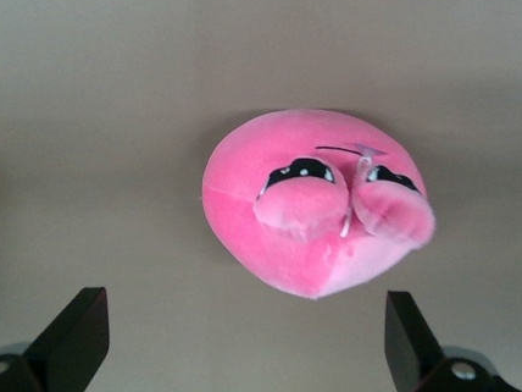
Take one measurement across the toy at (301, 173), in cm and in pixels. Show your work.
Physical size ≈ 14.5 cm
Edge pixels: (271, 113), (356, 283)
Size in the image = √((356 − 271)² + (283 − 113)²) = 190 px
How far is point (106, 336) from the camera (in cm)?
15.5
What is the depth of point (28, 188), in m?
0.47
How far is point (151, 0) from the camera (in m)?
0.42
